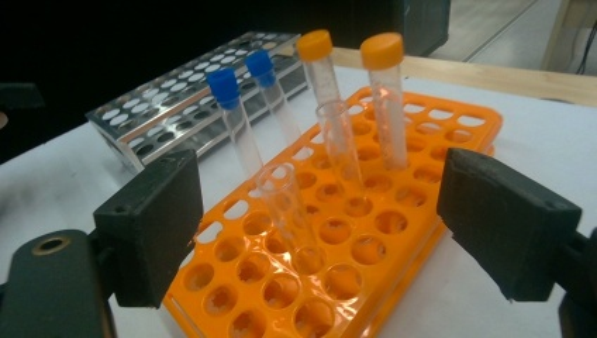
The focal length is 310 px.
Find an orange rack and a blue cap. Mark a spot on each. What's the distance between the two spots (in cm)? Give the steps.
Orange rack: at (240, 295), depth ≈ 15.7 cm
Blue cap: at (258, 61), depth ≈ 18.6 cm
Offset across the image ≈ 13.0 cm
Depth offset = 18.6 − 15.7 = 2.9 cm
Total distance = √(offset across the image² + depth offset²) = √(13.0² + 2.9²) = 13.3 cm
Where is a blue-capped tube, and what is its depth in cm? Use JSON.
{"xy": [223, 82], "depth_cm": 16.6}
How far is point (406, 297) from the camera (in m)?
0.186
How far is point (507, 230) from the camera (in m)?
0.071
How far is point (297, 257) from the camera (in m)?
0.162
